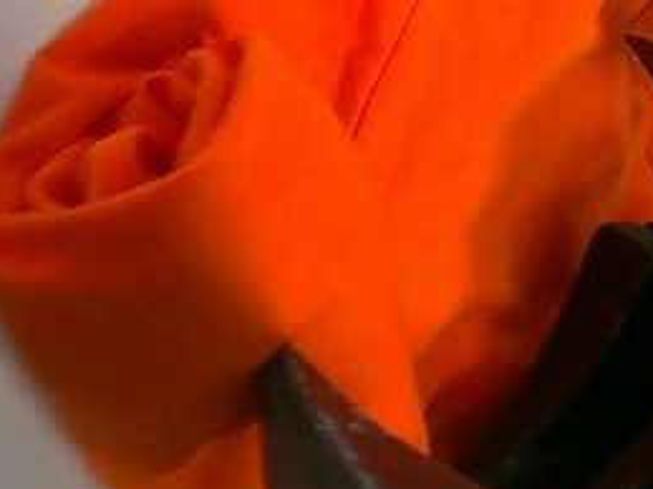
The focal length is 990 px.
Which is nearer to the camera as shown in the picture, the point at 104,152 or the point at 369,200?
the point at 104,152

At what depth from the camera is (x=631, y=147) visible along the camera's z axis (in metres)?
0.27

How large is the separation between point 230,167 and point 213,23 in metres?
0.04

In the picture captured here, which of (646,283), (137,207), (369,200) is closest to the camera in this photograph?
(137,207)

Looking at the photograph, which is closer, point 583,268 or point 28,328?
point 28,328

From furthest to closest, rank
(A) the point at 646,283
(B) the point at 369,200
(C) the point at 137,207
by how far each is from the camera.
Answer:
(A) the point at 646,283 → (B) the point at 369,200 → (C) the point at 137,207

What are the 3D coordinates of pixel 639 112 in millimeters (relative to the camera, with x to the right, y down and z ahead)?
(78, -34, 269)

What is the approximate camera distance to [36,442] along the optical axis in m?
0.17

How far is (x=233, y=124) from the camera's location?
0.13 metres

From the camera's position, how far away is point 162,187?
125mm

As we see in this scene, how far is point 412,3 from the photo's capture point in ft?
0.61

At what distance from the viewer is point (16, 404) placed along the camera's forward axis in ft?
0.53

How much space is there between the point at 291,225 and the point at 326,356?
0.92 inches

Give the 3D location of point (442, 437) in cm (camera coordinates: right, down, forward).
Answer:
(2.7, 4.6, 24.5)

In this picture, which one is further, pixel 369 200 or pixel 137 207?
pixel 369 200

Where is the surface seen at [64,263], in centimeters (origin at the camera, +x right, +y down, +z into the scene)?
(-3.5, 0.3, 13.0)

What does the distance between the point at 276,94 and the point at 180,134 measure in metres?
0.01

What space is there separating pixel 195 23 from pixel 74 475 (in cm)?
8.5

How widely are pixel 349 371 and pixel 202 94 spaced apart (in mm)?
50

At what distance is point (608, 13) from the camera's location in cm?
24.2

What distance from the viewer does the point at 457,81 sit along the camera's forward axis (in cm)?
20.9

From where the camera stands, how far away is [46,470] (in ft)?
0.56
